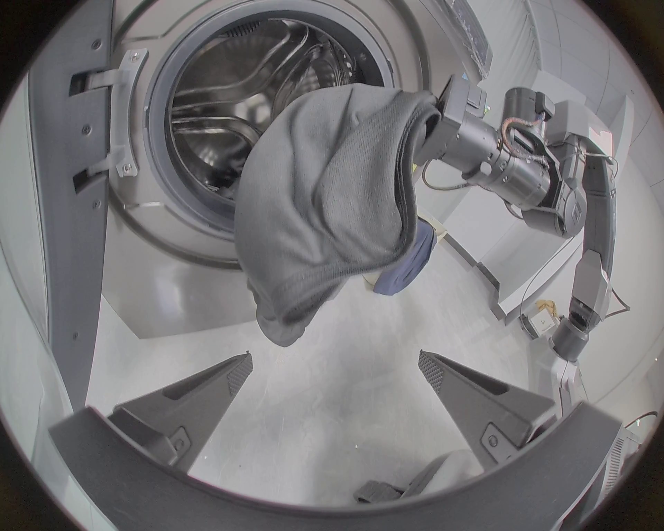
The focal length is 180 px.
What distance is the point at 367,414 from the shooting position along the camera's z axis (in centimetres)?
40.9

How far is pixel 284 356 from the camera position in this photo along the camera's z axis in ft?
1.452

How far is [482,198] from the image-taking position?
5.614 ft

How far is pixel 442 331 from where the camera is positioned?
2.618ft

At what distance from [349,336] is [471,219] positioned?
2.293 metres

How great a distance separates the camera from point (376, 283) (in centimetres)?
71.0

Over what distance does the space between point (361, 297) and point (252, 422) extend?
1.849 ft

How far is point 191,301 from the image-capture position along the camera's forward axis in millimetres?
291

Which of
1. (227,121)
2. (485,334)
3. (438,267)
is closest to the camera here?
(227,121)

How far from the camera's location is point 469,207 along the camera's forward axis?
1.864 m

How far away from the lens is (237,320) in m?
0.424

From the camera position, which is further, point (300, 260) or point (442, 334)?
point (442, 334)

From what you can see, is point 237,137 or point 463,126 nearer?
point 463,126

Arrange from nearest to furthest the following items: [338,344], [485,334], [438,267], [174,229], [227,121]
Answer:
[174,229], [227,121], [338,344], [485,334], [438,267]

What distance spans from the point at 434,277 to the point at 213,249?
131.2 cm

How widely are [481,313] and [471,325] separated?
0.370 meters

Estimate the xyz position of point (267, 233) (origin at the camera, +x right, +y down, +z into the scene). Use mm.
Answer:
(-41, -20, 109)

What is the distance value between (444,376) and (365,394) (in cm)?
50.2

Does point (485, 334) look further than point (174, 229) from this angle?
Yes

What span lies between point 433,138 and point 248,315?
1.626 ft

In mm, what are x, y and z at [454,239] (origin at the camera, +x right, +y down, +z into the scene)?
(1640, -349, 2114)

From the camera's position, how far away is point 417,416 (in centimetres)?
44.5

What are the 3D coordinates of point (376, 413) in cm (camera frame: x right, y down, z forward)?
(12.7, 42.9, 41.9)
